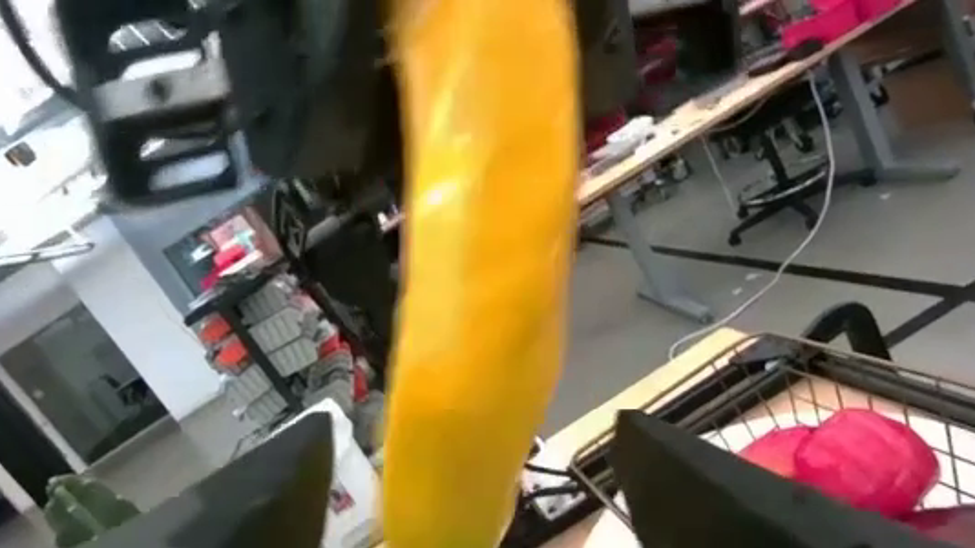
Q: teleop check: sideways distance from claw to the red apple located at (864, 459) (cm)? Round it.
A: 29 right
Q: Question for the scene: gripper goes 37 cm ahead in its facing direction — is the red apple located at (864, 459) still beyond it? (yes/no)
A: no
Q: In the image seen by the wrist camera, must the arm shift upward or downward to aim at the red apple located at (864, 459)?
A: down
